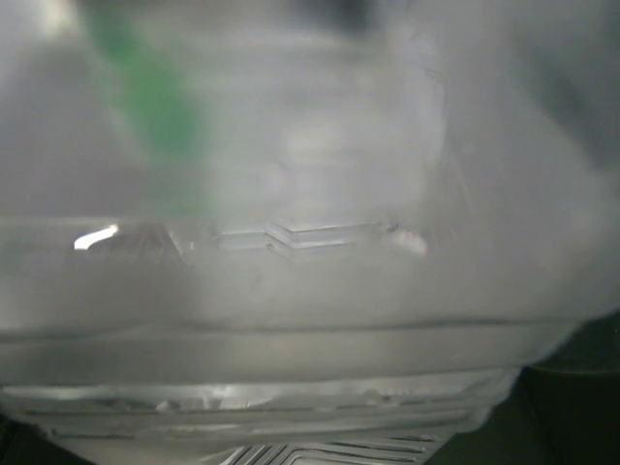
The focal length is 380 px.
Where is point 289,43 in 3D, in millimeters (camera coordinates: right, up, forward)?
(-28, 234, 455)

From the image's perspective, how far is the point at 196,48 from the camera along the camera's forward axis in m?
0.427

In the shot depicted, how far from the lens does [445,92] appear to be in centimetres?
47.4

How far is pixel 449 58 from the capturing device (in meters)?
0.482

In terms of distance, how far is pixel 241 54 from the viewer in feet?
1.442

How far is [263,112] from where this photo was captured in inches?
16.86

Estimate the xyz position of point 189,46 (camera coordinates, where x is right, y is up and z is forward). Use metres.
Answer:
(-0.139, 0.215, 0.425)

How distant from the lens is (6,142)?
376 mm

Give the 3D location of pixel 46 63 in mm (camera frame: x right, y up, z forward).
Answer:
(-290, 190, 410)

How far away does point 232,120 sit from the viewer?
41.8 cm

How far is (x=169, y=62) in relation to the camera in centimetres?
41.9

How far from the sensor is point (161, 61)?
41.8 cm
